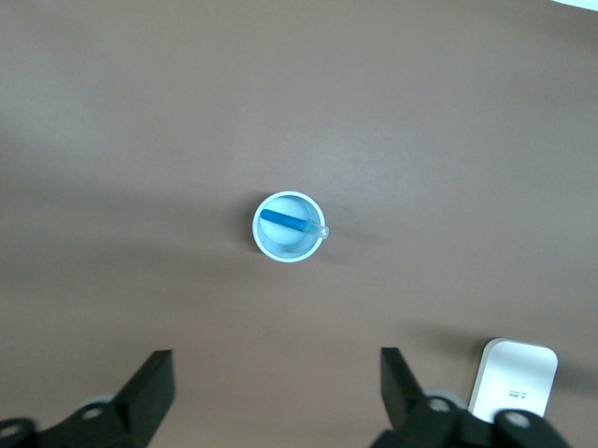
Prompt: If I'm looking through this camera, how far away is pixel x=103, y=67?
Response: 50.5 centimeters

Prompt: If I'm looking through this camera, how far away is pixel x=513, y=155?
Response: 55.1 centimeters

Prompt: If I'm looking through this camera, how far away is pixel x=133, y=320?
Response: 54.7 centimeters

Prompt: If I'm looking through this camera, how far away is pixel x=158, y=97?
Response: 51.3 centimeters

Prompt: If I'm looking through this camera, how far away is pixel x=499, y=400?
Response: 58.0 centimeters

